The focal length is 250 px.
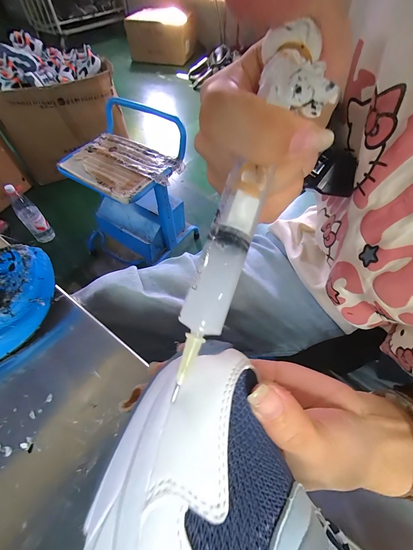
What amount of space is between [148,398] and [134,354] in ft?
0.431

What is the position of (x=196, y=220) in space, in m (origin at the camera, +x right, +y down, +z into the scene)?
(-0.060, -0.310, 1.403)

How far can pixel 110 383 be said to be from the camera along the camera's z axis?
0.200 m

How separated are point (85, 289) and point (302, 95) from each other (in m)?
0.328

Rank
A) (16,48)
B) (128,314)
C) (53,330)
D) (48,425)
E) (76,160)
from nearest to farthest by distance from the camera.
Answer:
(48,425) < (53,330) < (128,314) < (76,160) < (16,48)

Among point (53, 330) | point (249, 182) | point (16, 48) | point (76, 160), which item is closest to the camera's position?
point (249, 182)

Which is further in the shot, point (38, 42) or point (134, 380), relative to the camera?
point (38, 42)

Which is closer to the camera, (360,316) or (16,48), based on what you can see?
(360,316)

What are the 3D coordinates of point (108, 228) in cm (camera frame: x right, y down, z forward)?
(-43.7, -20.7, 107.9)

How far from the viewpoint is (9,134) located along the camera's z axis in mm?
1223

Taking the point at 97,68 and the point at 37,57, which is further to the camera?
the point at 97,68

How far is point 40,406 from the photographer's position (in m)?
0.192

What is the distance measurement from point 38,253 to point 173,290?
161mm

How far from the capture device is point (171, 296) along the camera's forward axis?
326 millimetres

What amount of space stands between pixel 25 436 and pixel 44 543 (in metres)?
0.064

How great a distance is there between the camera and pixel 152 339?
32.6cm

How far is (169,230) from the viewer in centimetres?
100.8

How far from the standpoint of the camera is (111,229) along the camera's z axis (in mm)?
1080

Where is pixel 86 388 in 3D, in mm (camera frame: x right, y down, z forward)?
(-98, 93, 199)

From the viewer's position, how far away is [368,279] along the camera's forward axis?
15.9 centimetres

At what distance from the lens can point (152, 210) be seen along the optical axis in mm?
977

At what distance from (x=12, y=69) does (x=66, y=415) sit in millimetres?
1629

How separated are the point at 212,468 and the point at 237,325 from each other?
26.5cm
